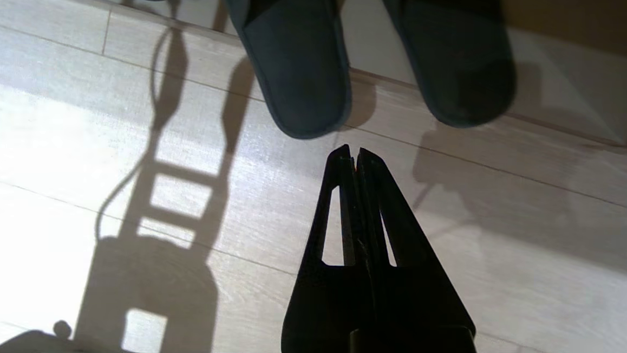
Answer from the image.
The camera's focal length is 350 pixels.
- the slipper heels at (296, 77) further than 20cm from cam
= yes
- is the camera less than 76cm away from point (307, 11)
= yes
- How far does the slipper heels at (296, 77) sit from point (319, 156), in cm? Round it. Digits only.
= 12
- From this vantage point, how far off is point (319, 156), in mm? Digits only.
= 412
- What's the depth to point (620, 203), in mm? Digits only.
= 369
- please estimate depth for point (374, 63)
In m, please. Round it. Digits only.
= 0.31
